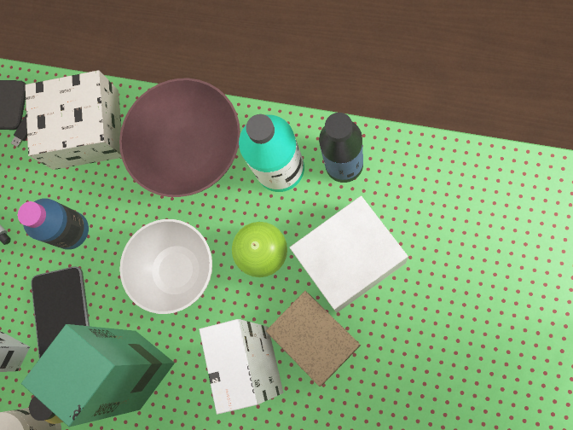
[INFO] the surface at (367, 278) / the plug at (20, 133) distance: 533mm.
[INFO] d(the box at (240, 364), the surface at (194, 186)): 300mm.
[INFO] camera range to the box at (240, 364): 624mm.
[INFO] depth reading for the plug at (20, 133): 913mm.
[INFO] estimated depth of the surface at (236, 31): 1764mm.
